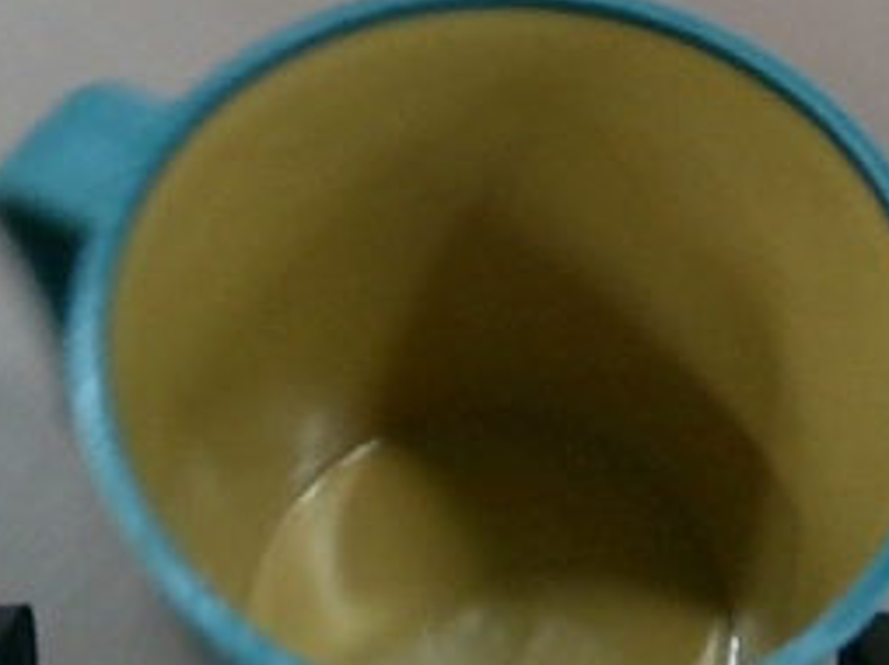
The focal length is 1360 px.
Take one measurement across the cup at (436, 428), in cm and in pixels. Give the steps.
Physical size: about 8.0 cm
Endpoints: (162, 590), (886, 163)
Apparent size = sqrt((886 - 162)^2 + (590 - 163)^2) = 841 px
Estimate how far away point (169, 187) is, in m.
0.137
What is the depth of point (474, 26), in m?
0.148
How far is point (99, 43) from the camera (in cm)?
25.4
